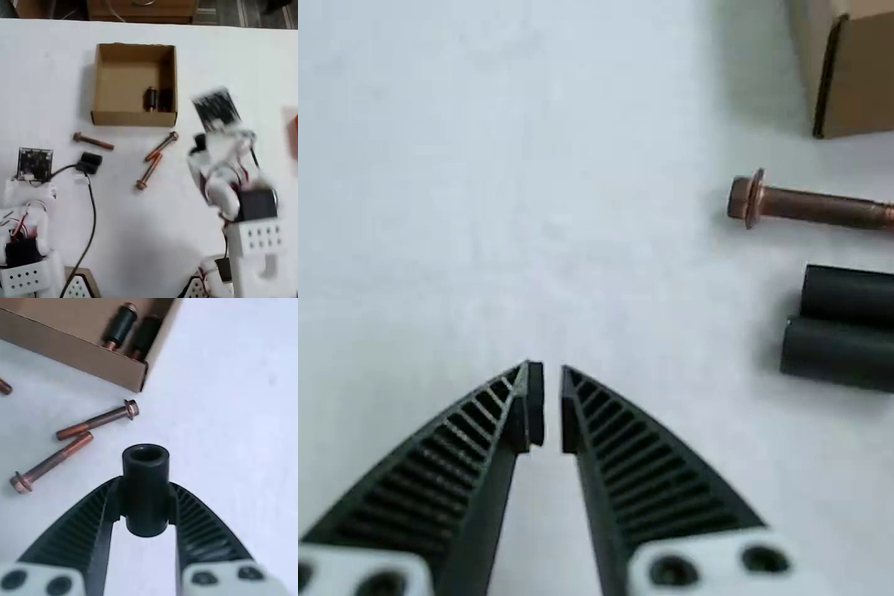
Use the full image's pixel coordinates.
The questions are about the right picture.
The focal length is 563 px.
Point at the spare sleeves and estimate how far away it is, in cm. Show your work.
Pixel: (866, 300)
Edge pixels: (862, 324), (871, 272)
Apparent size = sqrt((871 - 862)^2 + (324 - 272)^2) = 53 px
Physical size: about 1.5 cm
Distance from the camera = focal length * physical size / apparent size = 563 * 1.5 / 53 = 15.9 cm
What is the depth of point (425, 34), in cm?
29.0
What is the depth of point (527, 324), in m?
0.204
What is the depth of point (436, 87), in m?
0.271
